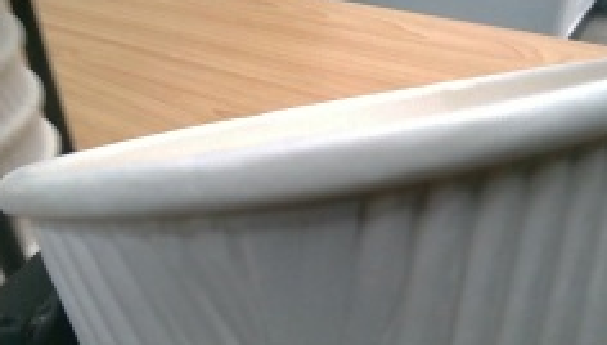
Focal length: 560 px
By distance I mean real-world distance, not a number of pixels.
A straight line from the point at (595, 1) to the point at (209, 42) would be 216.9 cm long.
The distance between the lens and the point at (543, 11) is 162.3 cm.
Seen from the camera, the point at (595, 1) lies at a depth of 215.9 cm.
